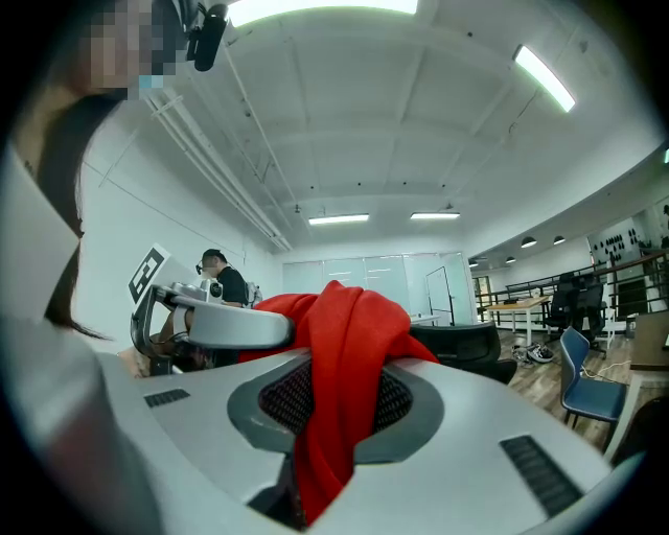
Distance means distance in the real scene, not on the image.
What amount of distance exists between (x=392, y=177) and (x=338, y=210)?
5.146 ft

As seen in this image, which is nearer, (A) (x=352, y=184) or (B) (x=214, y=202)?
(B) (x=214, y=202)

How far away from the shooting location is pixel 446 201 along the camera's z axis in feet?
11.574

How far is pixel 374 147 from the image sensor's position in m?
2.463

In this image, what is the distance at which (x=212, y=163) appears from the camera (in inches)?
56.18

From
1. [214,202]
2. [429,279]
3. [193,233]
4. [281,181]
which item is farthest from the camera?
[429,279]

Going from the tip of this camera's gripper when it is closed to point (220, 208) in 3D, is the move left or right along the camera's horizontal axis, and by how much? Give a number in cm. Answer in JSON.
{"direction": "left", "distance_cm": 201.5}

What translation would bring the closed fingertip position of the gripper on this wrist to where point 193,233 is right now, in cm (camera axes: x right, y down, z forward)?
(-196.6, -50.6, 162.6)

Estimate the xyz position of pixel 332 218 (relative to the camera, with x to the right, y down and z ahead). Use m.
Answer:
(-0.061, -0.949, 3.089)

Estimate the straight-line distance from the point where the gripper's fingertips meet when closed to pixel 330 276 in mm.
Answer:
4068

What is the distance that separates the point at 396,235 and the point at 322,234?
2120 millimetres

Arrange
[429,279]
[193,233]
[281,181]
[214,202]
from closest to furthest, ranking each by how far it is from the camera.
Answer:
[193,233] → [214,202] → [281,181] → [429,279]

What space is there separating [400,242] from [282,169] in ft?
11.473

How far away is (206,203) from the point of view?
1.976m

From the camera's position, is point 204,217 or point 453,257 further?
point 453,257

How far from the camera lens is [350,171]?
3015 mm

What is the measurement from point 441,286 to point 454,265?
186.6 cm

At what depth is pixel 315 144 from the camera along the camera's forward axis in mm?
2353

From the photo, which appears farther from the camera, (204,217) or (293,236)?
(293,236)

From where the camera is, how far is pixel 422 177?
3110 mm

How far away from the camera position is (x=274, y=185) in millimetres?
3107

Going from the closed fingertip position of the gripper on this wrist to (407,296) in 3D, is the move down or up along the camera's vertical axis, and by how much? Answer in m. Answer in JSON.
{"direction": "down", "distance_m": 0.754}

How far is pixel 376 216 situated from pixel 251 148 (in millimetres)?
3482

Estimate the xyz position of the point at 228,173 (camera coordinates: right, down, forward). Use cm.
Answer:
(-138.9, -119.2, 163.5)

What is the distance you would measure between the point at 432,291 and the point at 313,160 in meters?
4.067

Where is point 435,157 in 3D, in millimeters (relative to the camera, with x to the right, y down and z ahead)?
(2043, -2241, 2545)

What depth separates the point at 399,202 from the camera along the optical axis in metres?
3.706
